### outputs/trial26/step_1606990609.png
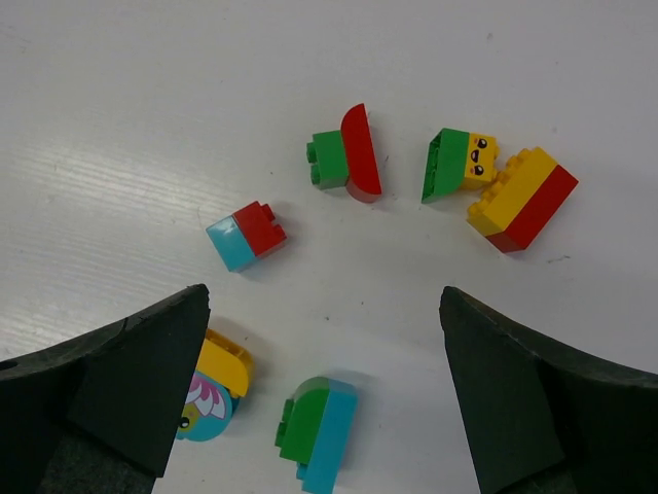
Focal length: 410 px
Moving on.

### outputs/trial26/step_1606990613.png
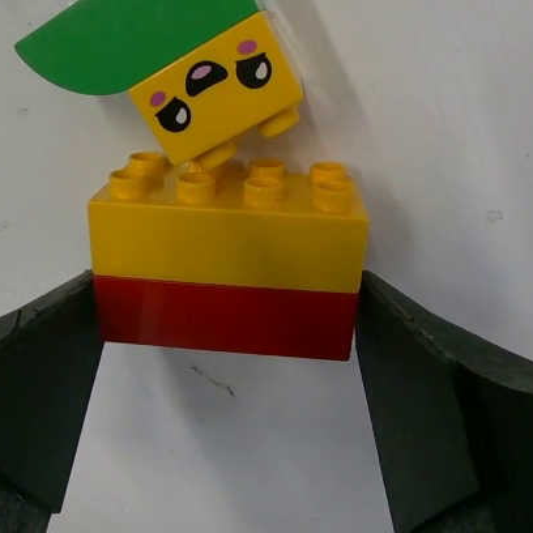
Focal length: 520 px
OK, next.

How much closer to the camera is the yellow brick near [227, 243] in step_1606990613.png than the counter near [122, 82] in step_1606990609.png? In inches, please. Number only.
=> 6.8
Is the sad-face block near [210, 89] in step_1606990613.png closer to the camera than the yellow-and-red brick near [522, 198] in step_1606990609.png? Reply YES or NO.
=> YES.
